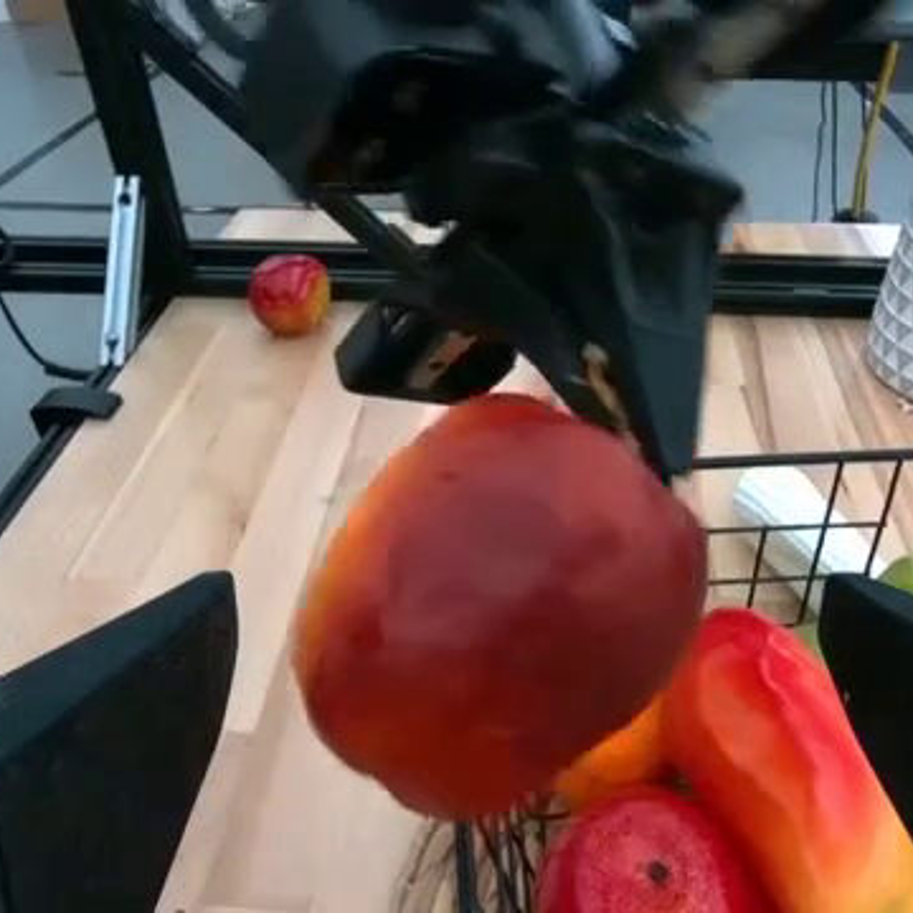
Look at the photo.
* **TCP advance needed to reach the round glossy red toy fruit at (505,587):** 2 centimetres
